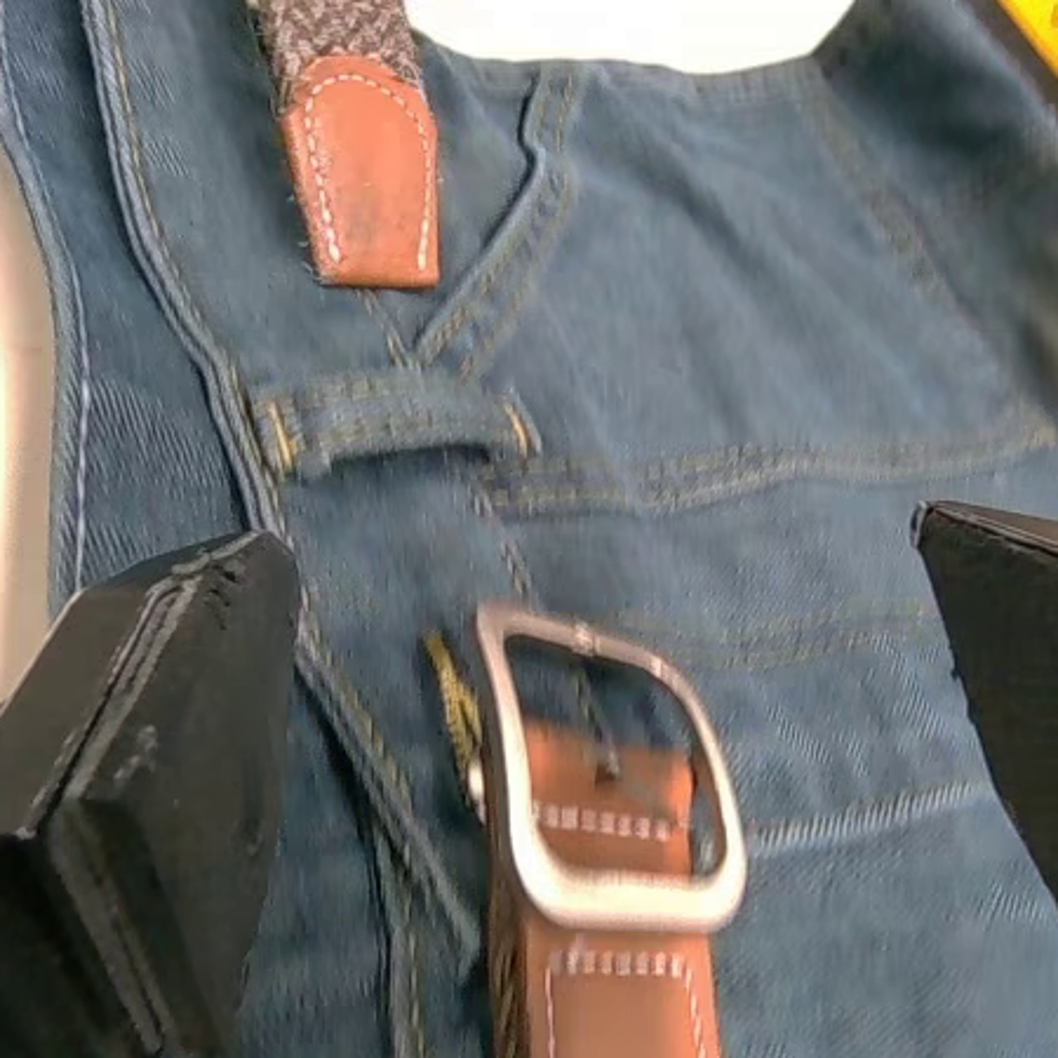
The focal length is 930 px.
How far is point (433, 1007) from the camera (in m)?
0.110
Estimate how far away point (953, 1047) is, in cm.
13.8
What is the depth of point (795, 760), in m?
0.155
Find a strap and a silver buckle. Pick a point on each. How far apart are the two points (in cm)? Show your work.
Strap: pixel (603, 1012), depth ≈ 11.1 cm
Silver buckle: pixel (574, 896), depth ≈ 11.5 cm
Offset in the image plane ≈ 1.3 cm
Depth offset = 11.5 - 11.1 = 0.4 cm
Distance = √(offset in the image plane² + depth offset²) = √(1.3² + 0.4²) = 1.4 cm
